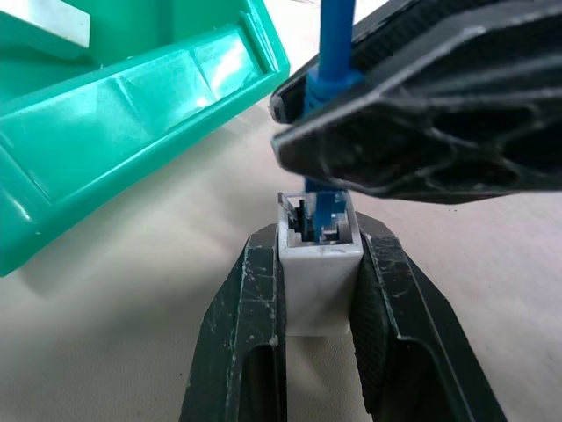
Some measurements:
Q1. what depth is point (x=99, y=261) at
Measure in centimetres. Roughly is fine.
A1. 10

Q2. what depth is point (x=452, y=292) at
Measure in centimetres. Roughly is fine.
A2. 10

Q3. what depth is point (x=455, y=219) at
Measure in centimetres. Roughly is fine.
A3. 12

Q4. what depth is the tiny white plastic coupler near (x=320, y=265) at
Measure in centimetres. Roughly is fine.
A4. 7

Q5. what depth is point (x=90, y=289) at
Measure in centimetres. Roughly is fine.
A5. 9

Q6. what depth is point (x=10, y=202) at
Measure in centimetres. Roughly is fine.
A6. 6

